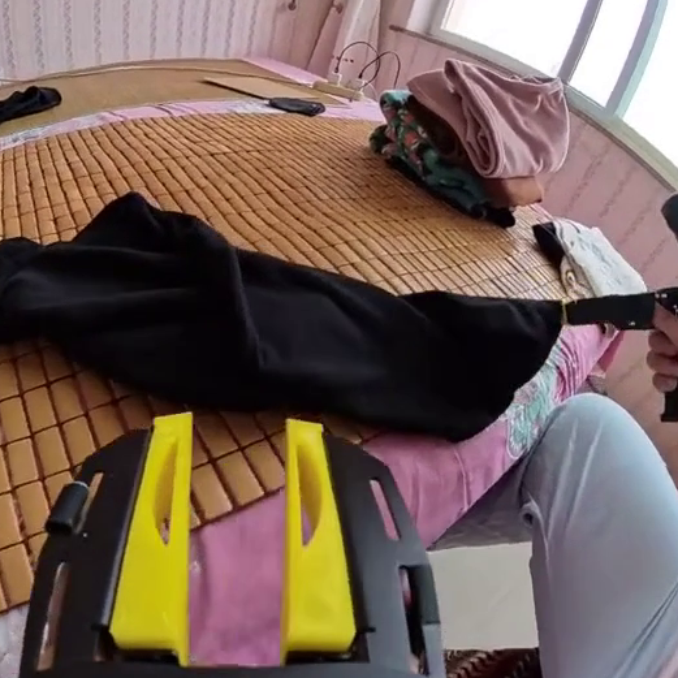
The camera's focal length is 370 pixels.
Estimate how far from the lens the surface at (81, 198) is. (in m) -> 0.412 m
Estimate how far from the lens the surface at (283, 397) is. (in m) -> 0.275 m
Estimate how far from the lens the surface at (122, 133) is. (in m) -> 0.602 m
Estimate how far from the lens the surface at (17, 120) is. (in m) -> 0.617 m
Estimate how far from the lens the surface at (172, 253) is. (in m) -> 0.286 m
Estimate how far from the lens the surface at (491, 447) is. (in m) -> 0.358 m
